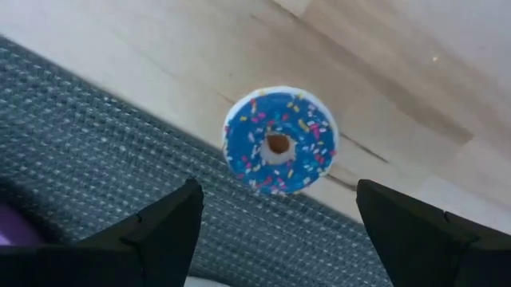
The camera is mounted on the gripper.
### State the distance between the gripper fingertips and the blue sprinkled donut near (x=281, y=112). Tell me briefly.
My estimate: 0.033 m.

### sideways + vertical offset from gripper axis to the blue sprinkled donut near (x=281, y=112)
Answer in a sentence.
Move the gripper 0.001 m to the left and 0.033 m up.

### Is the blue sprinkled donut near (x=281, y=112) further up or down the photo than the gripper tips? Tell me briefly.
In the photo, the blue sprinkled donut near (x=281, y=112) appears further up.

